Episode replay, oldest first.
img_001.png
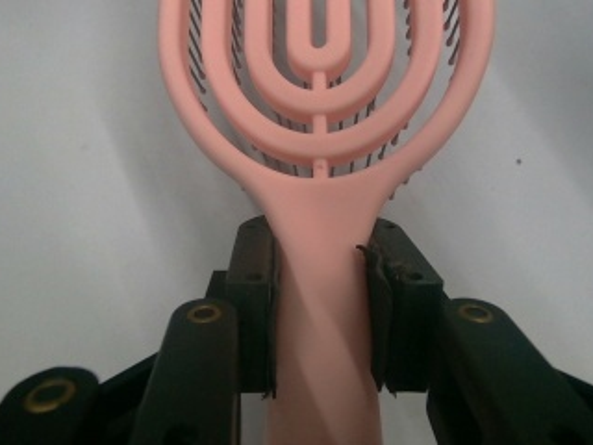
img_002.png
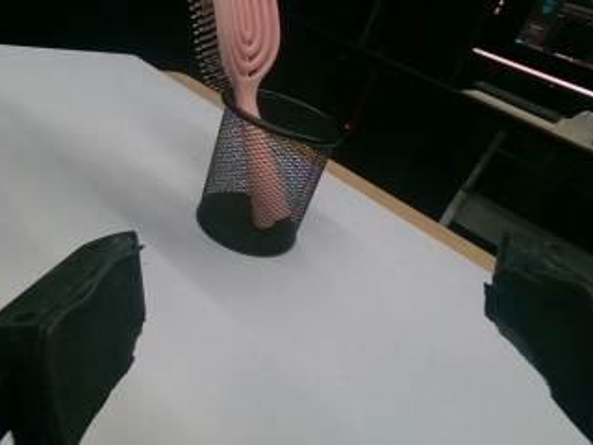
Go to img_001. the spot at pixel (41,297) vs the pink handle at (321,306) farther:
The spot at pixel (41,297).
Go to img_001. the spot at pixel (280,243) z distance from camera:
7.7 centimetres.
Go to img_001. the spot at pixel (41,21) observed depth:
13.7 centimetres.
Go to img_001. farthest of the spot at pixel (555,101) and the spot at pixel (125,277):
The spot at pixel (555,101).
